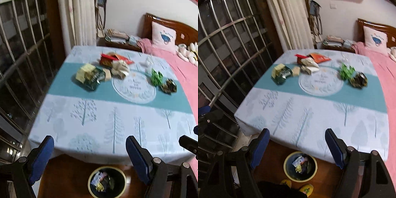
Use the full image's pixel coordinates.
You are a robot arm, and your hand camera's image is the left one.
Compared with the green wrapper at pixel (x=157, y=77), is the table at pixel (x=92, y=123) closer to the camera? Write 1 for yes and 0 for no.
1
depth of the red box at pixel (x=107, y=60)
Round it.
50 centimeters
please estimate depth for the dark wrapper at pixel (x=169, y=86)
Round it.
41 centimeters
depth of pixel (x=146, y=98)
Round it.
41 centimeters
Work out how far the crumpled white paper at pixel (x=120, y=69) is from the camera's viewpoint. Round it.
46 centimeters
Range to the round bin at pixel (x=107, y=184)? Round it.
64 centimeters
